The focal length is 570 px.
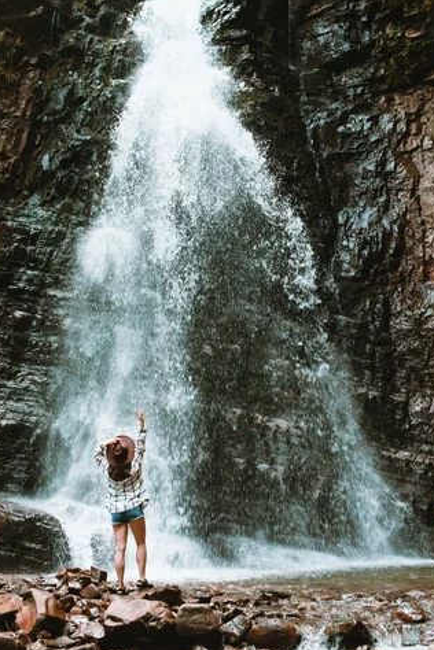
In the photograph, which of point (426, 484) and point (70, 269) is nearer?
point (426, 484)

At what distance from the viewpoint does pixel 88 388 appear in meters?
10.9

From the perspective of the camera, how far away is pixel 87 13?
1497 centimetres

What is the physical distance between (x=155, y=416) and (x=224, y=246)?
397cm

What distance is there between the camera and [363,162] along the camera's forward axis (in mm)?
12773

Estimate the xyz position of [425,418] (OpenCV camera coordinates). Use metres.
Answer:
(3.78, 1.71, 10.54)

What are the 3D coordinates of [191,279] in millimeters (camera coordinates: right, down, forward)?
(-534, -965, 11882)

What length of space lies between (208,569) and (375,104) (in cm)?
1052

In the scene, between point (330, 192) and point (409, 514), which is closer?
point (409, 514)

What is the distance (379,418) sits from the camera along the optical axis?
428 inches

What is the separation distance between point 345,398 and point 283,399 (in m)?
1.26

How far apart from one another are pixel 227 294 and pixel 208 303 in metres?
0.45

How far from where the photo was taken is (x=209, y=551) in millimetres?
8870

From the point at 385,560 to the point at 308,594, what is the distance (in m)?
3.83

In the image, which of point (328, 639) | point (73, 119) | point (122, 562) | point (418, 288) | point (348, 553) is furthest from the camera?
point (73, 119)

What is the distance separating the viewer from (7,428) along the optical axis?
10128 mm

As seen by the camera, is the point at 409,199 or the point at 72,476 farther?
the point at 409,199

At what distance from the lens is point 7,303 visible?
37.3 feet

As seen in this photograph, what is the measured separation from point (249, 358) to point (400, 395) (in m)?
2.93

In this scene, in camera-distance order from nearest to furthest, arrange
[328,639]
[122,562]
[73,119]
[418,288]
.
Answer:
[328,639] → [122,562] → [418,288] → [73,119]

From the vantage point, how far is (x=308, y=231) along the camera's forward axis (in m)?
12.6

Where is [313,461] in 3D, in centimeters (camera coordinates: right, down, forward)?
(170, 241, 1018)

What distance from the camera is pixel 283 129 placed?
13.5 m
